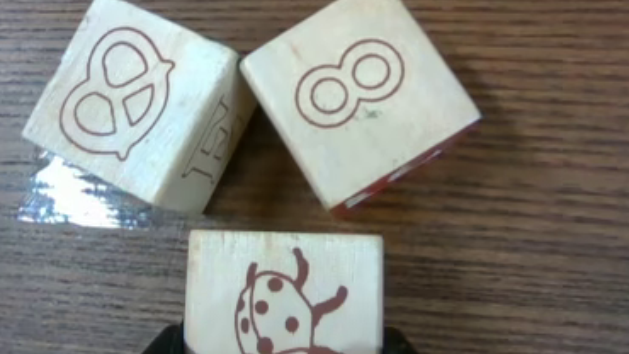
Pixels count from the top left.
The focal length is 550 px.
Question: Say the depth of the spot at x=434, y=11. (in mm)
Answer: 124mm

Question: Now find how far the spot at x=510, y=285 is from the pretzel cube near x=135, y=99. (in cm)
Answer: 8.3cm

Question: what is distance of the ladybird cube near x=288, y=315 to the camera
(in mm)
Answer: 84mm

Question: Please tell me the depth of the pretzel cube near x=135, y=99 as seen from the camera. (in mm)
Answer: 94mm

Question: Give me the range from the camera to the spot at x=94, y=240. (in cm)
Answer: 12.3cm

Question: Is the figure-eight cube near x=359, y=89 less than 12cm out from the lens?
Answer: Yes

